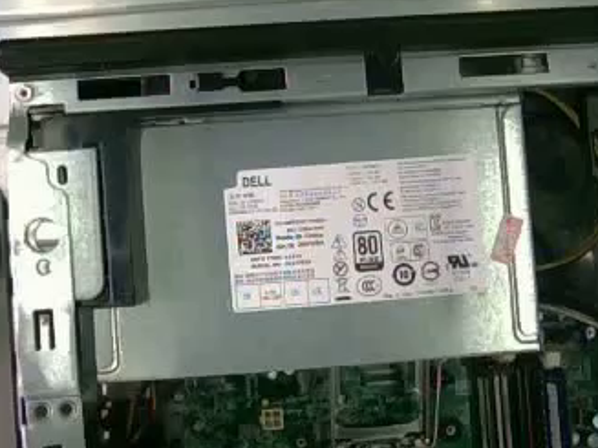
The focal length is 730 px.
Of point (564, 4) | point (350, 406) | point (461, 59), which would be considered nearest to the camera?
point (461, 59)

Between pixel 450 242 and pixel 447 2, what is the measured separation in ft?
0.70

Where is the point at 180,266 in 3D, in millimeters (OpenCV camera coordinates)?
(-36, 13, 216)

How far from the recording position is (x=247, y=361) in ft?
0.71

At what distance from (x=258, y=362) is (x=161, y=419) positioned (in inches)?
5.99

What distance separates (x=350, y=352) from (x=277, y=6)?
227 mm

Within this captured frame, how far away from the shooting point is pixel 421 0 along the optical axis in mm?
395

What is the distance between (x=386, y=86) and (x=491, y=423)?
0.702 ft

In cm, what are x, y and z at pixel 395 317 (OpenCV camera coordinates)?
(2.9, 2.8, 22.3)

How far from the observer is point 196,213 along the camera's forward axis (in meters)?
0.22

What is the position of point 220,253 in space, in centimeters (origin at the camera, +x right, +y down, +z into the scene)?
(-2.4, 0.9, 21.8)

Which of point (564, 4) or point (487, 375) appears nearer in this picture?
point (487, 375)

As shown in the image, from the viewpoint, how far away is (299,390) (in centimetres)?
35.7

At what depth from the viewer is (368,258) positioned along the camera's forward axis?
0.730ft

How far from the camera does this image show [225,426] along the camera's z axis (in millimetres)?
353

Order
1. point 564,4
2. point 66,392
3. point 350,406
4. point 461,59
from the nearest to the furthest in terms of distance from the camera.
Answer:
point 66,392
point 461,59
point 350,406
point 564,4

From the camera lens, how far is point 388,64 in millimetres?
216

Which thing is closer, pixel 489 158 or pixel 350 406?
pixel 489 158

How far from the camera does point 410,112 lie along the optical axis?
0.738ft

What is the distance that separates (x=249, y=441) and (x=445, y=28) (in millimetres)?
224

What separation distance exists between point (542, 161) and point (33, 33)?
273 millimetres

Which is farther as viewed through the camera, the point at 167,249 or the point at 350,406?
the point at 350,406

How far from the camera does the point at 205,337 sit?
8.52 inches
